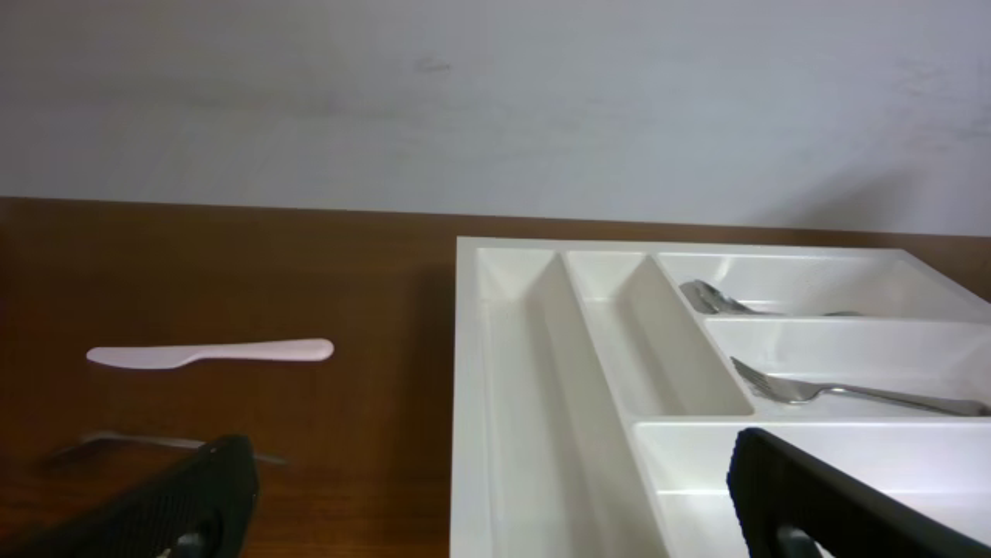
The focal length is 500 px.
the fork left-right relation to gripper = Right
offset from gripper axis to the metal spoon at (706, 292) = Right by 0.190 m, down by 0.137 m
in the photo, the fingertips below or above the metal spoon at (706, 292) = Below
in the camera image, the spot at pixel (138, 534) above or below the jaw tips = Below
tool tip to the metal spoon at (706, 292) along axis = 0.333 m
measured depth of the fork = 0.369 m
